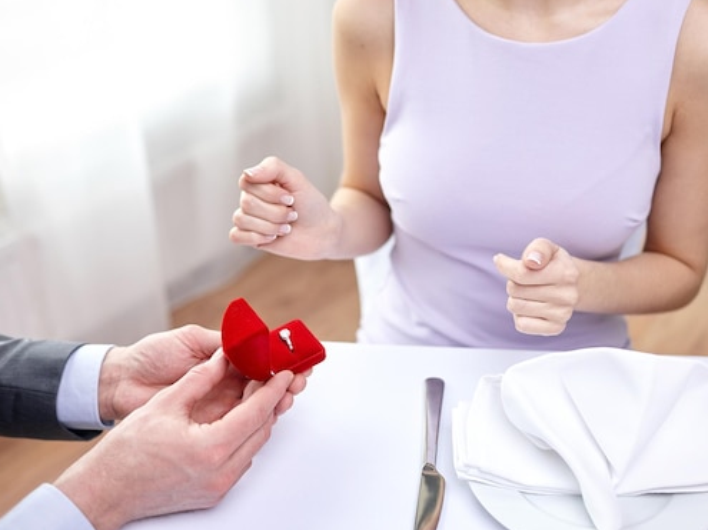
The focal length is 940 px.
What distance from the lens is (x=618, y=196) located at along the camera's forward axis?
118cm

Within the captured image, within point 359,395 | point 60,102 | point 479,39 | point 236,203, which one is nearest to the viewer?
point 359,395

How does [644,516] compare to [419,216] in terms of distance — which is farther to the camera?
[419,216]

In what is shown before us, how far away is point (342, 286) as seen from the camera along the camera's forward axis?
104 inches

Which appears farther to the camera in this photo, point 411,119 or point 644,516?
point 411,119

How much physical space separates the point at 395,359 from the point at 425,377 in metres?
0.04

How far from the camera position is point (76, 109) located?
6.48 feet

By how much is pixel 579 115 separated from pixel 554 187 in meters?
0.10

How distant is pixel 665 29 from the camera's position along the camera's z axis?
3.69 ft

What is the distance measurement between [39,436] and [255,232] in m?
0.32

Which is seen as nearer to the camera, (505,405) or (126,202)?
(505,405)

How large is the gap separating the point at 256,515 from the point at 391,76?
644mm

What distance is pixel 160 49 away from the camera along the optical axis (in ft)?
7.33

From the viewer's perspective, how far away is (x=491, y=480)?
83cm

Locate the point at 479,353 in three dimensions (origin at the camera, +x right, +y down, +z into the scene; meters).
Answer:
(0.14, 0.10, 1.02)

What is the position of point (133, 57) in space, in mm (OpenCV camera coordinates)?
(-496, -468, 2132)

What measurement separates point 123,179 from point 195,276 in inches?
20.9

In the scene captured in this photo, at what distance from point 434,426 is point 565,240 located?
16.1 inches

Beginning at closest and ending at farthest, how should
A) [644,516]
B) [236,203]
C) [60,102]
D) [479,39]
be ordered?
[644,516] < [479,39] < [60,102] < [236,203]

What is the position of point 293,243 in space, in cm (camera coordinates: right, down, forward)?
(-7, -3, 115)

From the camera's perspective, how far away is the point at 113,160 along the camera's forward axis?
2.09 m

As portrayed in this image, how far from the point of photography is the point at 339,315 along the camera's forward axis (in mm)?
2508

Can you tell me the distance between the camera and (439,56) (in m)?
1.20
